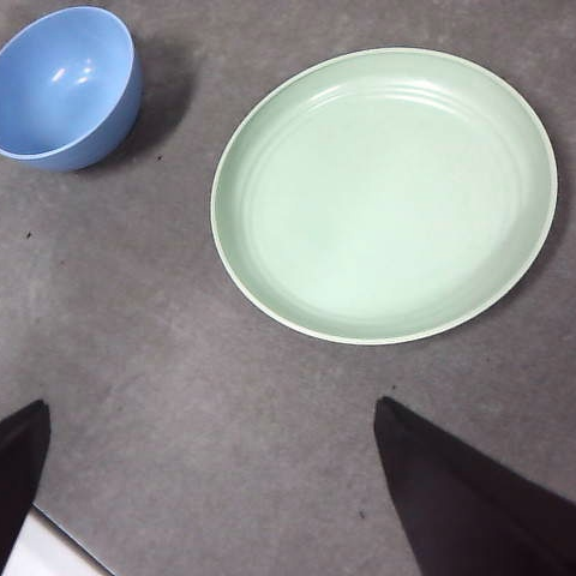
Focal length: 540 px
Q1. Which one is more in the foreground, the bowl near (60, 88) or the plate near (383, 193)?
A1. the plate

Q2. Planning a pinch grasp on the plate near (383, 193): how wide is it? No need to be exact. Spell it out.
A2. twenty centimetres

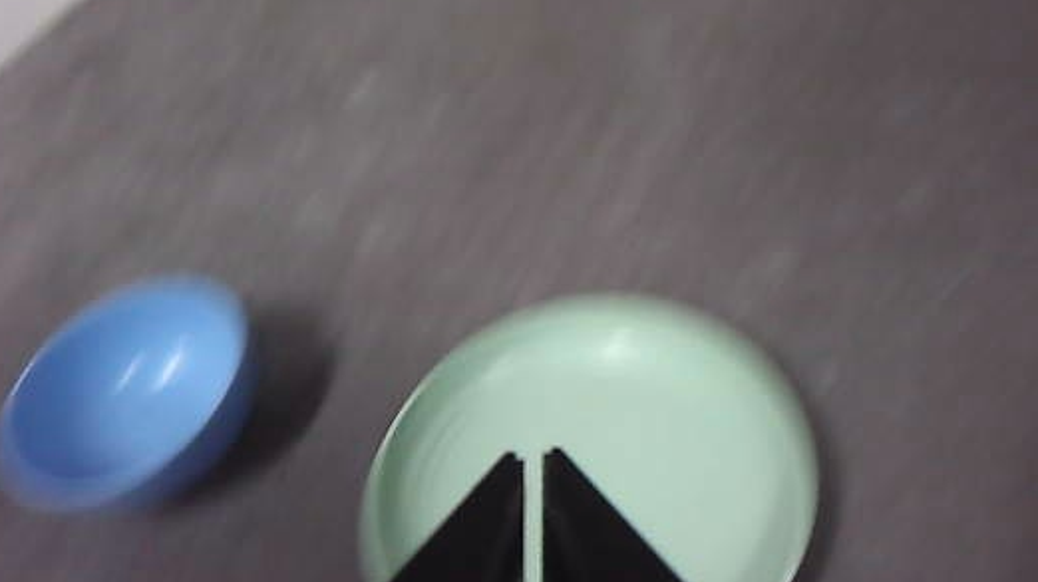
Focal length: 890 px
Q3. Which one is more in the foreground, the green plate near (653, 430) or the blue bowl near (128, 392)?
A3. the green plate

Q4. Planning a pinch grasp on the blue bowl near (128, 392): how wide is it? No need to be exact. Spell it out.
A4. thirteen centimetres

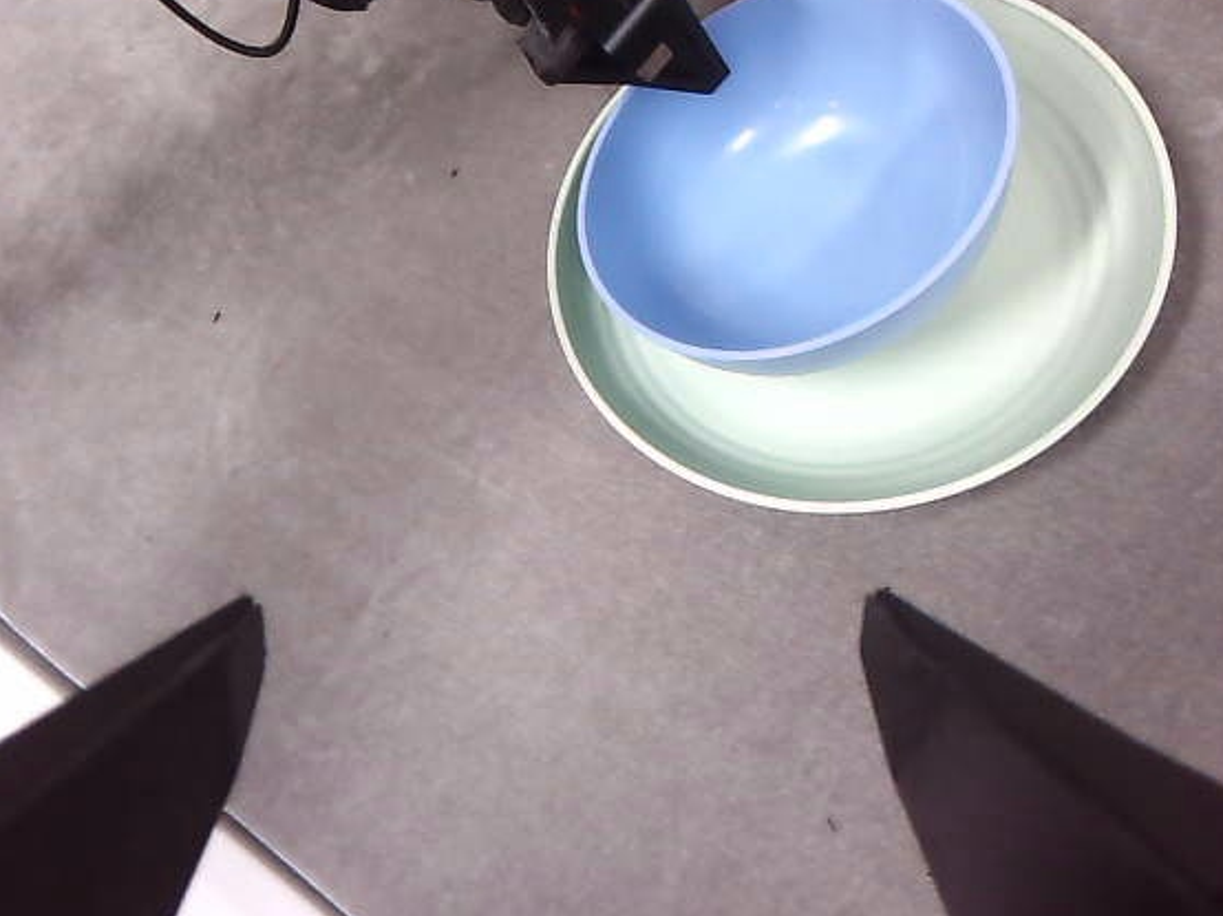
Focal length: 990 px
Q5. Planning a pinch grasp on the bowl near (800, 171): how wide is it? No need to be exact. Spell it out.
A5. fourteen centimetres

